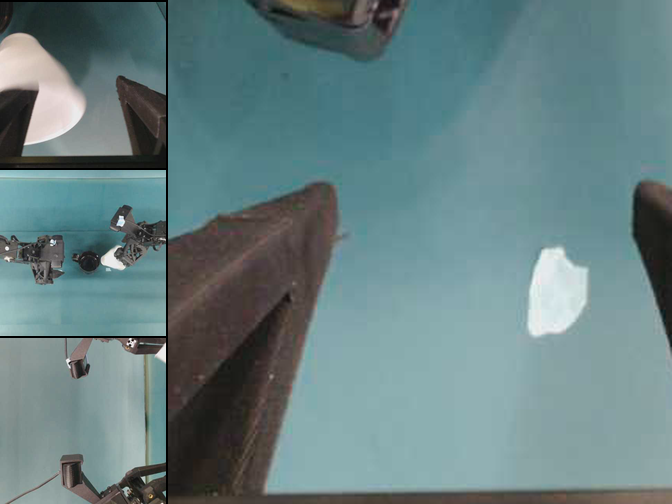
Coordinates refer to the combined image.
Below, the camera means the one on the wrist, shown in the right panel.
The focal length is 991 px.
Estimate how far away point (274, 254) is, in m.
0.134
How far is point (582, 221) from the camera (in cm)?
20.4
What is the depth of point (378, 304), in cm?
20.4
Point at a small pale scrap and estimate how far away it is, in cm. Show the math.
Position in the image: (557, 291)
Edges: (557, 246), (557, 335)
Apparent size = 335 - 246 = 89 px
True size ~ 1.8 cm
Distance = focal length * true size / apparent size = 991 * 1.8 / 89 = 20.0 cm
